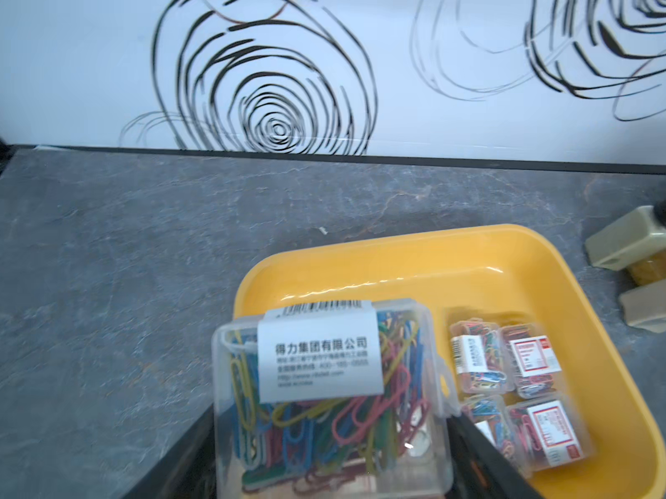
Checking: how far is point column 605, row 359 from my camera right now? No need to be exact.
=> ~27cm
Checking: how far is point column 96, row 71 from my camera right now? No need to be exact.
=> ~37cm
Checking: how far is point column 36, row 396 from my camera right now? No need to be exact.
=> ~28cm
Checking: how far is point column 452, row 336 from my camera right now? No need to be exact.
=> ~32cm
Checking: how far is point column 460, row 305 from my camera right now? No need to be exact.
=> ~34cm
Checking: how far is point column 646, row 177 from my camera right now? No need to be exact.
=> ~47cm
